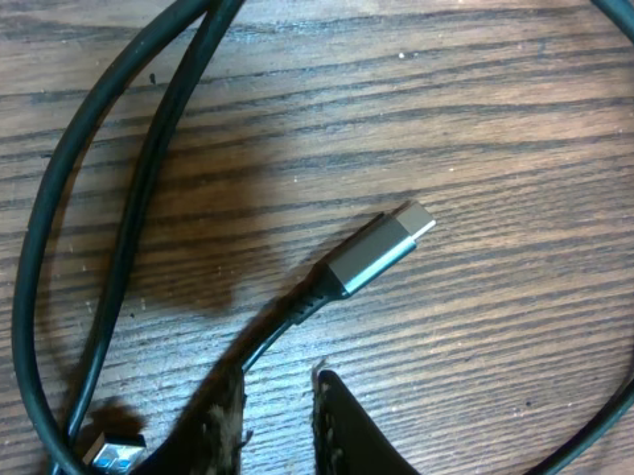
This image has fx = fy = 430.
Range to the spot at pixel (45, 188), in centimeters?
Its depth is about 8.9 centimeters.

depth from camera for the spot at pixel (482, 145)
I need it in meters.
Somewhere near 0.114 meters.

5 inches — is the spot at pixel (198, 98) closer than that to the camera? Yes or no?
yes

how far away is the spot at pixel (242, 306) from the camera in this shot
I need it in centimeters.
11.0 centimeters.

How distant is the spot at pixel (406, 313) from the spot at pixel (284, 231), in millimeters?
About 43 millimeters, straight-line.

